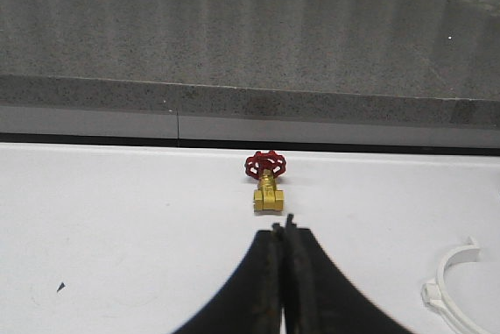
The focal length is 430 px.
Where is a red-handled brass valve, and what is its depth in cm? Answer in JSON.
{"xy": [264, 167], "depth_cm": 53.0}
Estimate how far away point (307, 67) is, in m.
0.623
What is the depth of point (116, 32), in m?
0.653
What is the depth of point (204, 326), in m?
0.072
